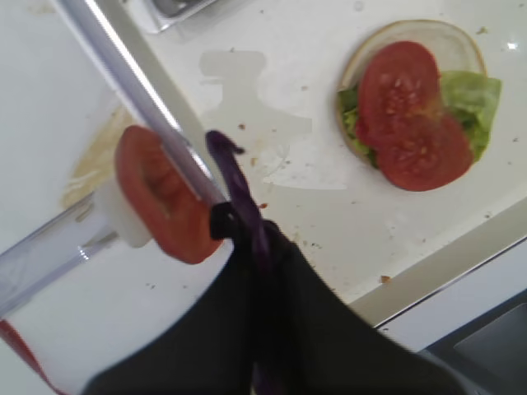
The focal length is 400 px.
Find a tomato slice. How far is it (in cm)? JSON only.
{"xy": [176, 218], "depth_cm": 22.7}
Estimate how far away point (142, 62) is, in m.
0.24
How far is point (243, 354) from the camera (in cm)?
6.7
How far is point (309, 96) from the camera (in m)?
0.25
